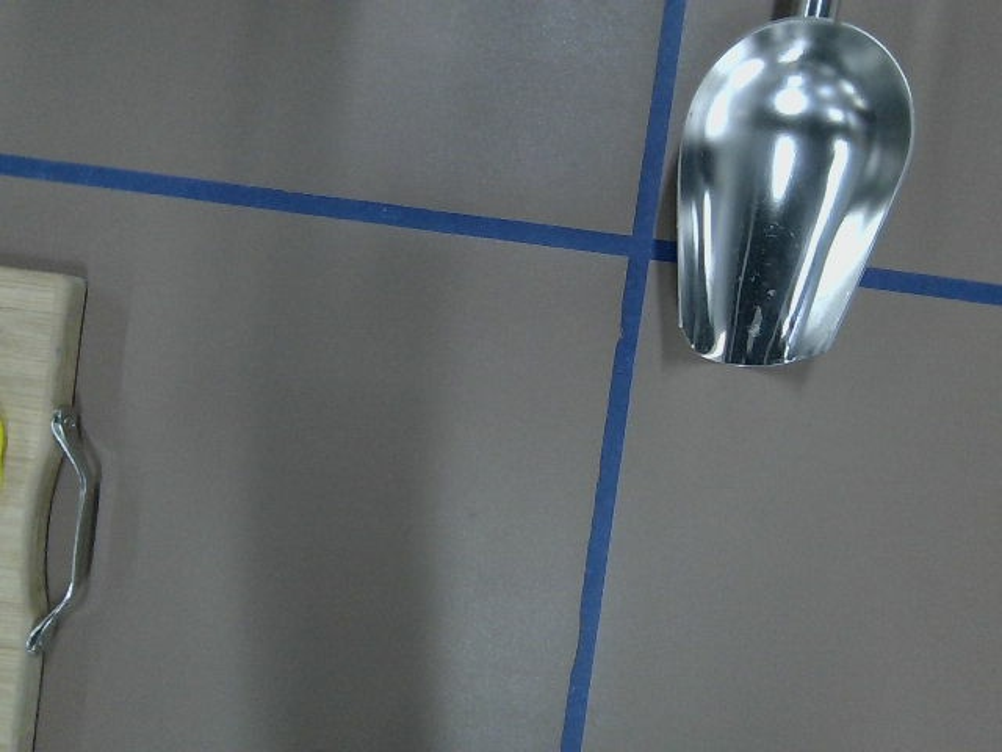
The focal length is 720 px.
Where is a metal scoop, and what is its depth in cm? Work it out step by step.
Position in the image: (799, 126)
Endpoints: (682, 142), (880, 225)
Size in pixels = √((880 - 682)² + (225 - 142)²) = 215 px
Actual size ≈ 9.3 cm
Distance from the camera = focal length × actual size / size in pixels = 720 × 9.3 / 215 = 31.1 cm
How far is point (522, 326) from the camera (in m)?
0.349
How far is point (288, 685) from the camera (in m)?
0.354
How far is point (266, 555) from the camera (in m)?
0.353
